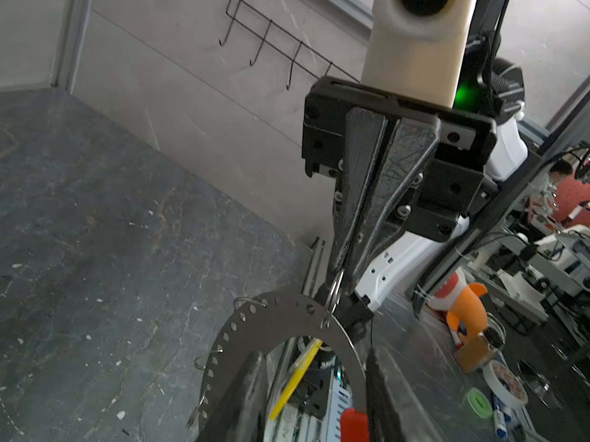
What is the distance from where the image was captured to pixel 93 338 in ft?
1.374

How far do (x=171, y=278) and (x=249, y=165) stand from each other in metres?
0.354

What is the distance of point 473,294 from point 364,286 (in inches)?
19.11

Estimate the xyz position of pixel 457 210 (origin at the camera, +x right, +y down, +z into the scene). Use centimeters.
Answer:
(9.3, -0.6, 17.4)

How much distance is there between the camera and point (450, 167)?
0.537 ft

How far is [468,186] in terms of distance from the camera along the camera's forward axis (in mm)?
164

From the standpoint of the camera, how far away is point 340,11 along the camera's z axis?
0.603 meters

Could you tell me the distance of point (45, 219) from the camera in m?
0.501

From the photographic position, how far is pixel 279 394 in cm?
8.2

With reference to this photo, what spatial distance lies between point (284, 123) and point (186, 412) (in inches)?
21.43

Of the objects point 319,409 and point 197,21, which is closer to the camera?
point 319,409

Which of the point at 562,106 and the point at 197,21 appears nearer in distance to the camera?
the point at 562,106

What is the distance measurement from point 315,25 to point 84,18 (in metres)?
0.539

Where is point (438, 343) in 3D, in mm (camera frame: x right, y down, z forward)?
(345, 268, 756)

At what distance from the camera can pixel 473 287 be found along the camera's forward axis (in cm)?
80.5

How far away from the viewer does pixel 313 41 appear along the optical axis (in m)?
0.640

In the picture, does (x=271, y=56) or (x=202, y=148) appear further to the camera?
(x=202, y=148)

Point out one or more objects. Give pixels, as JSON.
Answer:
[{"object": "large thin grey metal hoop", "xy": [257, 316]}]
